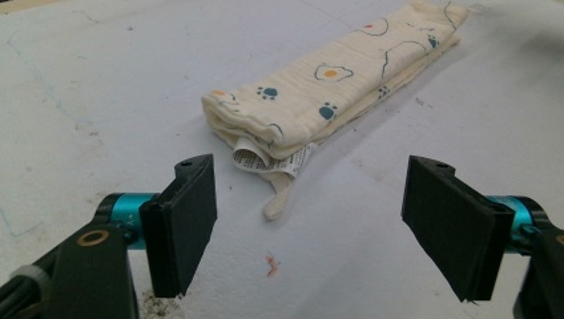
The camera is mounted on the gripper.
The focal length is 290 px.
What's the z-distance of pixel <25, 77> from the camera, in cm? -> 22.9 cm
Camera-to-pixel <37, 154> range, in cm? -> 18.2 cm
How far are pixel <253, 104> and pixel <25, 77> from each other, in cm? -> 19.1 cm
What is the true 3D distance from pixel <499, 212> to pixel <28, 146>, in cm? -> 24.6 cm
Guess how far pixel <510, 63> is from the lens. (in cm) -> 31.7 cm
